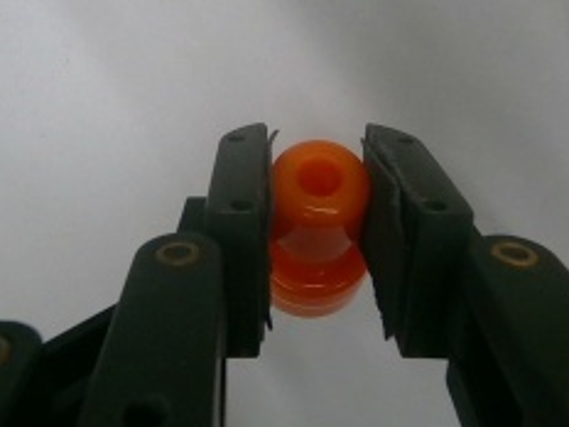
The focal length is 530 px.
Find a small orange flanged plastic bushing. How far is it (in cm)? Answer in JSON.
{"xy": [320, 175], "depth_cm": 10.2}
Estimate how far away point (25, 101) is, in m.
0.152
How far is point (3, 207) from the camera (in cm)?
15.0
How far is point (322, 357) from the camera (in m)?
0.143
